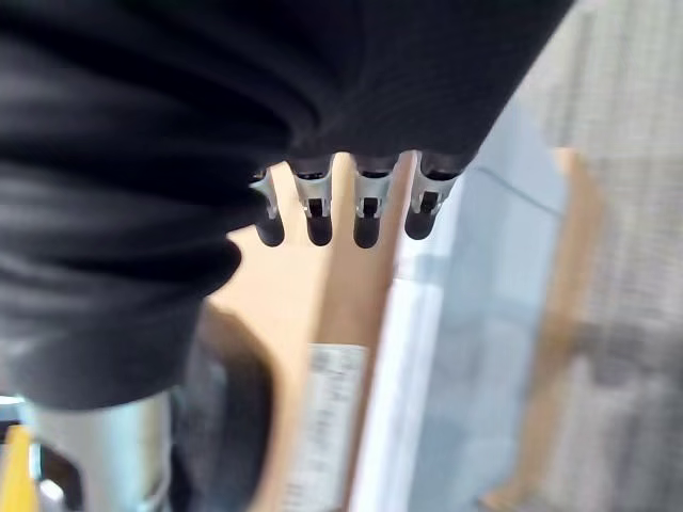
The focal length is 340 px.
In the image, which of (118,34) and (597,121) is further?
(597,121)

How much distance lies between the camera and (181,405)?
0.477ft

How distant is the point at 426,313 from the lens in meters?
0.221

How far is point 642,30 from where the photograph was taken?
1.718 ft

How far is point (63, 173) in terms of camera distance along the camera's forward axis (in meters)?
0.047

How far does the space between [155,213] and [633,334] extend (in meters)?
0.644

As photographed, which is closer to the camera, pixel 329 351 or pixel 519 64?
pixel 519 64

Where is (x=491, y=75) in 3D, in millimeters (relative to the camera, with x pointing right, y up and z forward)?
(33, 39, 68)

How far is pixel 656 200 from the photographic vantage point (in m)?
0.482

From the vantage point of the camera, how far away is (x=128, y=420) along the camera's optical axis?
3.65 inches

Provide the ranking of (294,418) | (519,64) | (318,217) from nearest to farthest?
(519,64) → (318,217) → (294,418)

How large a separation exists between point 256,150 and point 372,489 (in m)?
0.240

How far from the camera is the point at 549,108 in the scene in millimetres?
618

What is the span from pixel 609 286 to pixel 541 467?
29.1 centimetres

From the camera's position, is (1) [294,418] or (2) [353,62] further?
(1) [294,418]

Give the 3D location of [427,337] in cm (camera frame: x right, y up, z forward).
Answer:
(6.8, -4.4, 22.5)

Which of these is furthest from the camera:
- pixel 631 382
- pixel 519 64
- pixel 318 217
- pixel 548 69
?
pixel 548 69

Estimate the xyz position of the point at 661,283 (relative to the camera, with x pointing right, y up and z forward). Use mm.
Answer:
(468, -15, 466)

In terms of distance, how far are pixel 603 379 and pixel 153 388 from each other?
63.3cm

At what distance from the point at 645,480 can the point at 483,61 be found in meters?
0.642

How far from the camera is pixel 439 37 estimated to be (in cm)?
5.7

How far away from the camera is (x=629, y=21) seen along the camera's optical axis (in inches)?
21.26

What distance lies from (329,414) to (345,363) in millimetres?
33
